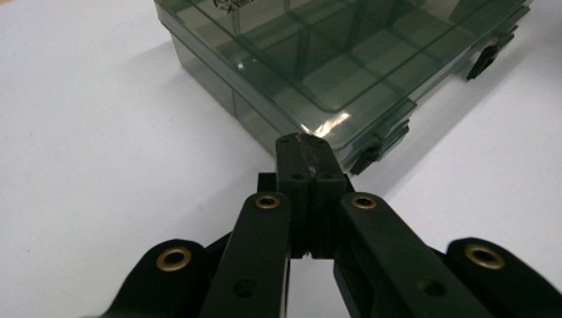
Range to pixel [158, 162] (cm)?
15.3
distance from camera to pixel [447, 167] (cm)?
16.1
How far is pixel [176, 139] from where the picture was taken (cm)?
16.1
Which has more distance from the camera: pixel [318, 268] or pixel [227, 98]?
pixel [227, 98]
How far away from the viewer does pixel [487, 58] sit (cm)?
18.0
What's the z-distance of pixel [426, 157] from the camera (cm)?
16.4
